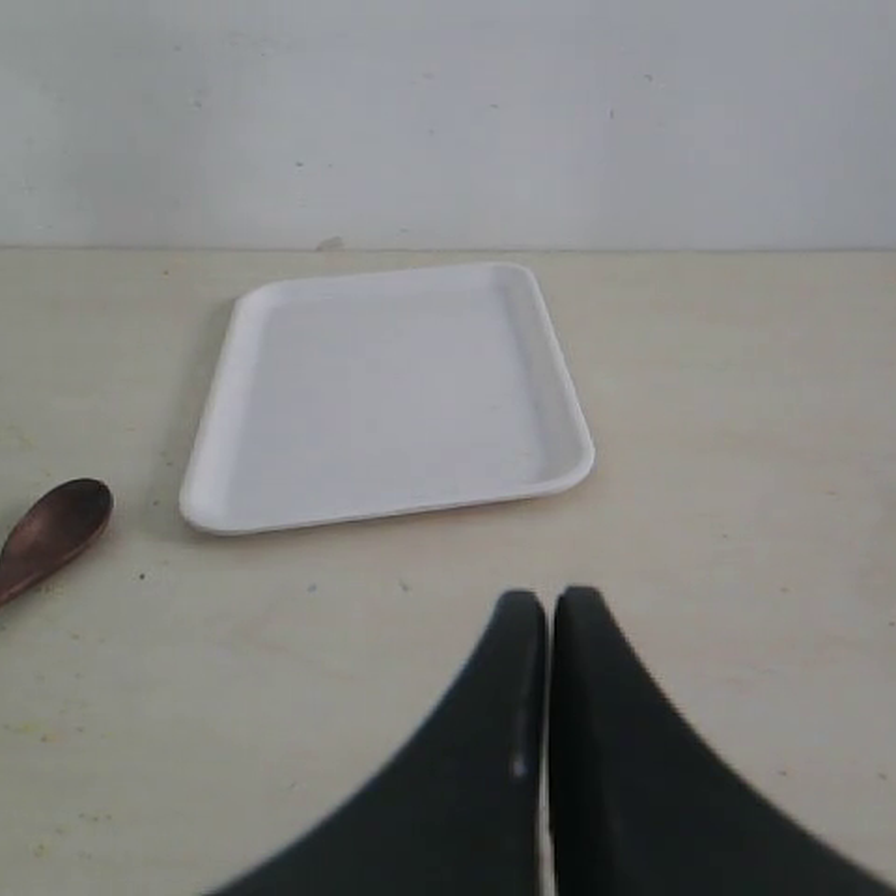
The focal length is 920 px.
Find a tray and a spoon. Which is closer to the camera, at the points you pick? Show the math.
Tray: at (392, 392), depth ≈ 52.0 cm
Spoon: at (68, 518), depth ≈ 41.8 cm
Comparison: 41.8 < 52.0
Answer: spoon
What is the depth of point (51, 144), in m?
0.66
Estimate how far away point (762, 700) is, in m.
0.34
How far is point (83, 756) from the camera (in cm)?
32.7
